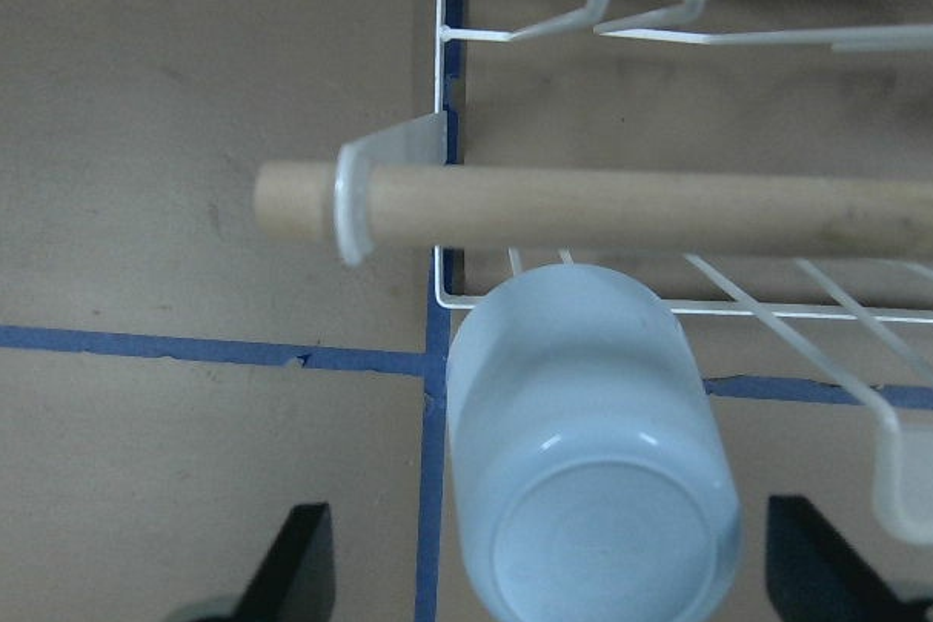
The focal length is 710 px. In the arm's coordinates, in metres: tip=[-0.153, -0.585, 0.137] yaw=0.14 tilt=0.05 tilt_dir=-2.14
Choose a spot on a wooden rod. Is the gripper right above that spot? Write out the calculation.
Wooden rod: at (421, 205)
Spot straight below the gripper: (544, 515)
Gap right in the picture ≈ -0.020 m
Gap up in the picture ≈ 0.073 m
Picture right, in the arm's axes = (cos(yaw), sin(yaw)) = (cos(0.14), sin(0.14)) = (0.990, 0.140)
Picture up, in the arm's axes = (-sin(yaw), cos(yaw)) = (-0.140, 0.990)
Move = gap right × picture right + gap up × picture up = -0.020 × (0.990, 0.140) + 0.073 × (-0.140, 0.990) = (-0.030, 0.069) m
New position = tip + move = (-0.153, -0.585) + (-0.030, 0.069) = (-0.183, -0.516) m
Distance to move = √((-0.030)² + 0.069²) = 0.075 m
Lined up (within 0.02 m)? 0.075 ≥ 0.02, so no
